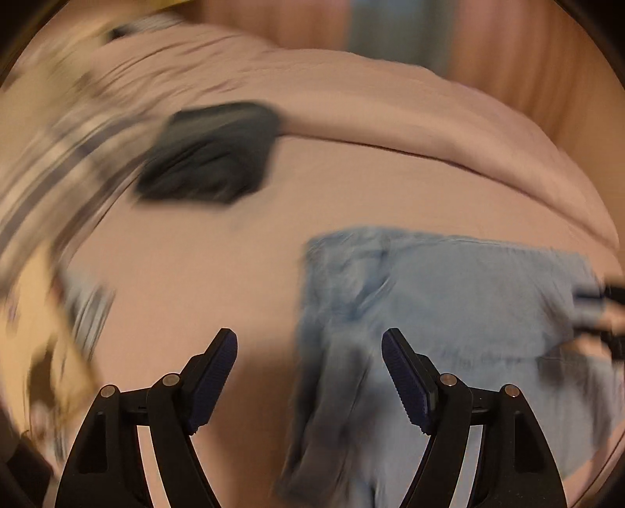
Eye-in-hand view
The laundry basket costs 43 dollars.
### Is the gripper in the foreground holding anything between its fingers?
No, the foreground gripper's fingers are open and nothing is held between them.

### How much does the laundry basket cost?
The laundry basket costs 43 dollars.

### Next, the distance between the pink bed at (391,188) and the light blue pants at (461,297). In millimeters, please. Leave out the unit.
193

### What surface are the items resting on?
They are resting on what looks like a bed with pinkish bedding.

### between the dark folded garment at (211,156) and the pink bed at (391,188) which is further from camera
pink bed

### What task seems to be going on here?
It looks like clothes are being folded or sorted.

